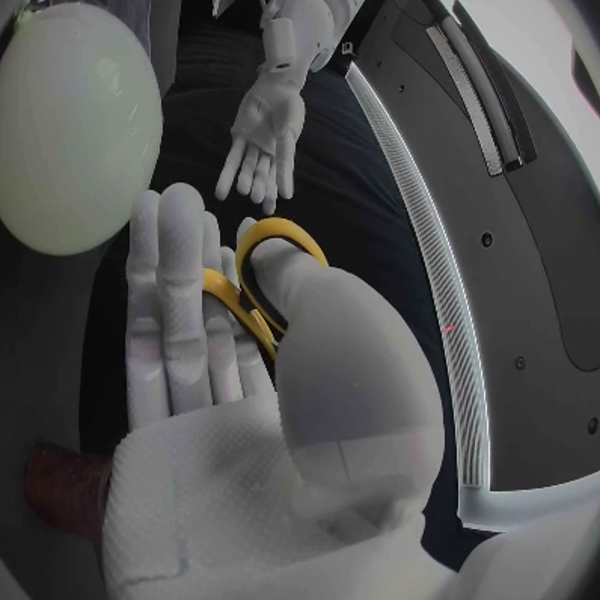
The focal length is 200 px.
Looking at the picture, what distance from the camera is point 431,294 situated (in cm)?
129.7

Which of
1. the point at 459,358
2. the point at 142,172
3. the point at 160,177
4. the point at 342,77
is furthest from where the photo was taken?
the point at 342,77

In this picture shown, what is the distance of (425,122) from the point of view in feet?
4.03

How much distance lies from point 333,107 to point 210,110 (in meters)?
1.15

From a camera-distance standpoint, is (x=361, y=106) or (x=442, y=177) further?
(x=361, y=106)

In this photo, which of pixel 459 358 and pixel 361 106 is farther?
pixel 361 106

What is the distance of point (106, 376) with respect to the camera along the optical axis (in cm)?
39.5

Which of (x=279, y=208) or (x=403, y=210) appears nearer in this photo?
(x=279, y=208)

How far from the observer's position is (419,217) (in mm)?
1336

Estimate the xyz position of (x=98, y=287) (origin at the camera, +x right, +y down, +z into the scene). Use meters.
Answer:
(-0.628, -0.030, 0.436)

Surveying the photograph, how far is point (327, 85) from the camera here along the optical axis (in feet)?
5.38

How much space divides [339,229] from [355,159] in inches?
25.62

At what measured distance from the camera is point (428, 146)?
123.7 cm

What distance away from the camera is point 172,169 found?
670mm

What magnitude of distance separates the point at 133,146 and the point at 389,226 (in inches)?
56.07

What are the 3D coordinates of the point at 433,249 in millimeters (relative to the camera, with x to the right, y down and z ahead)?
(952, -280, 1259)

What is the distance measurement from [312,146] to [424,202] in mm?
884

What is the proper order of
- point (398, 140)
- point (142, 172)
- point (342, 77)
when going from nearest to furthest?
point (142, 172), point (398, 140), point (342, 77)

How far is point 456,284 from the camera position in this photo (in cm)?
112.1

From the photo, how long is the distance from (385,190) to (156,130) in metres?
1.60

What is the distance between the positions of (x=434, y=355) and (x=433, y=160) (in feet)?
3.69

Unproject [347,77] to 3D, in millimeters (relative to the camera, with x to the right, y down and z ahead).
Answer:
(657, -2231, 1936)

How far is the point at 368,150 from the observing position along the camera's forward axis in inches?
58.95
